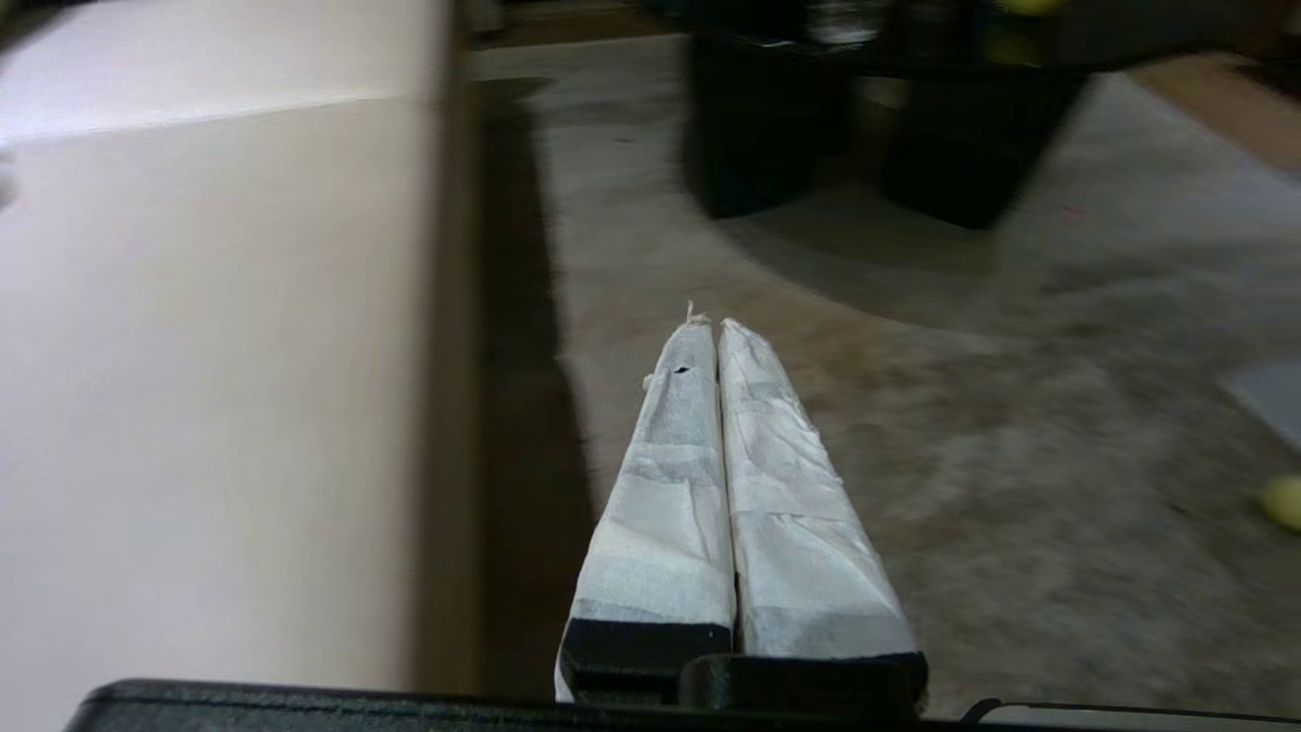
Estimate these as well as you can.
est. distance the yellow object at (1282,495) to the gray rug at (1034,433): 273 millimetres
